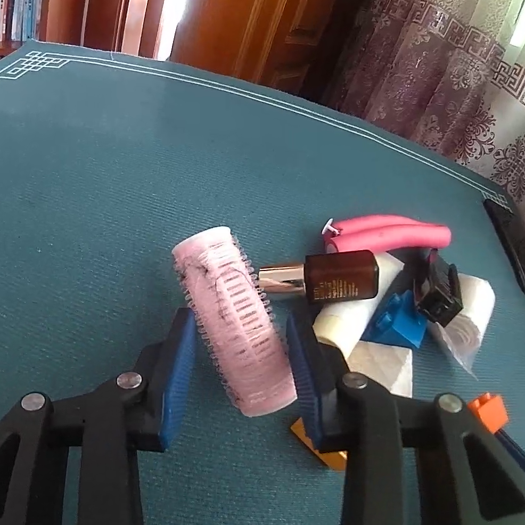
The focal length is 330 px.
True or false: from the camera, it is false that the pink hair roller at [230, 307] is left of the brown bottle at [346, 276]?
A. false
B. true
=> A.
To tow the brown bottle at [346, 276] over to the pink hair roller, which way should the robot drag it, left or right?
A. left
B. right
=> A.
